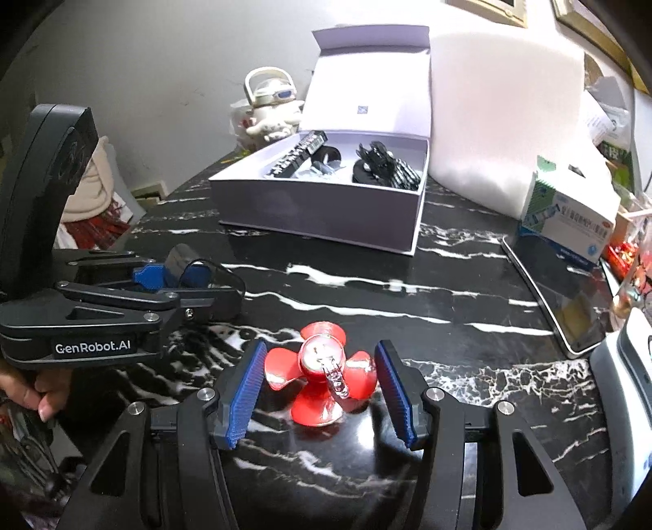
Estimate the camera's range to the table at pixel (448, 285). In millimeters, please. About 179mm from the camera.
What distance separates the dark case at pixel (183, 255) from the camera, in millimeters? Maybe 138mm.
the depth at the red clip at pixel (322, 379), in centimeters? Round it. About 10cm from the camera.
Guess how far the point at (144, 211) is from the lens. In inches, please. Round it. Roughly 32in.
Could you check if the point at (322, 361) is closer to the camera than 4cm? no
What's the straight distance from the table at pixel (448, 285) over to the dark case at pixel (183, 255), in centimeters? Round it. My estimate is 19cm.
